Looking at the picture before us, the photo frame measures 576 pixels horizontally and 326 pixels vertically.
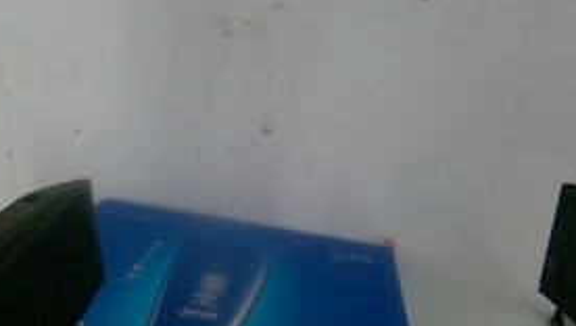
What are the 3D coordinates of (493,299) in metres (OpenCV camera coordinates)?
(0.170, 0.113, 0.374)

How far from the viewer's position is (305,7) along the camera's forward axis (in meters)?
0.320

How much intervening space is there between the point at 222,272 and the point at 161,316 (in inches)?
2.27

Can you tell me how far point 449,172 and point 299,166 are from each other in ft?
0.373

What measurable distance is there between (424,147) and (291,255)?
12.8 cm

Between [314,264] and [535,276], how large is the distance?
0.185 meters

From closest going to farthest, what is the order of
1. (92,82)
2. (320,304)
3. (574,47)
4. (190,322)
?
(190,322)
(320,304)
(574,47)
(92,82)

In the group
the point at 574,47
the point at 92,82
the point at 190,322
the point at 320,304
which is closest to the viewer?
the point at 190,322

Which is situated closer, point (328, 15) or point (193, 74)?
point (328, 15)

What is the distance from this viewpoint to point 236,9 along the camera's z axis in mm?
324

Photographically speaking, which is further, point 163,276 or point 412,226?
point 412,226

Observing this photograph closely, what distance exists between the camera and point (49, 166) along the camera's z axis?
0.376 metres

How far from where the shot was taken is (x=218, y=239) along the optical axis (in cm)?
33.7

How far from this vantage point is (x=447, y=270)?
37.0 centimetres

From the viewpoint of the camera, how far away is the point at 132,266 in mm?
286

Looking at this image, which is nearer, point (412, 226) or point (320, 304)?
point (320, 304)

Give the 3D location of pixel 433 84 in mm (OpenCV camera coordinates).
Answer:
(103, -55, 327)

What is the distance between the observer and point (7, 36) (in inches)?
13.56

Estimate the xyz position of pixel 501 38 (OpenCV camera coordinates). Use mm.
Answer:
(145, -84, 314)

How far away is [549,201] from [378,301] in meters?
0.161

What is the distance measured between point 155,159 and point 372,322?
0.686ft

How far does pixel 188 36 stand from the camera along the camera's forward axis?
0.332 m

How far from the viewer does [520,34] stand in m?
0.312
